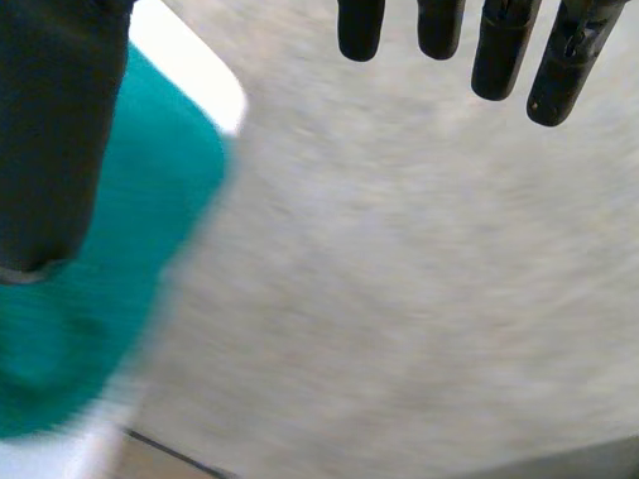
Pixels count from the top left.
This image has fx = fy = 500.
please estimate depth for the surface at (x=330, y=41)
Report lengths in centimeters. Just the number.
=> 51.6
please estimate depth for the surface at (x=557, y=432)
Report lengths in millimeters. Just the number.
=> 914
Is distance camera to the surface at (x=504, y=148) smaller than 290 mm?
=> no
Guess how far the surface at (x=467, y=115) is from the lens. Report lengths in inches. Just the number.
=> 21.9
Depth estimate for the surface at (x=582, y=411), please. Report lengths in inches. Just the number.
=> 34.2
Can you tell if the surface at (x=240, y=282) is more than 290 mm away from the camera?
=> yes
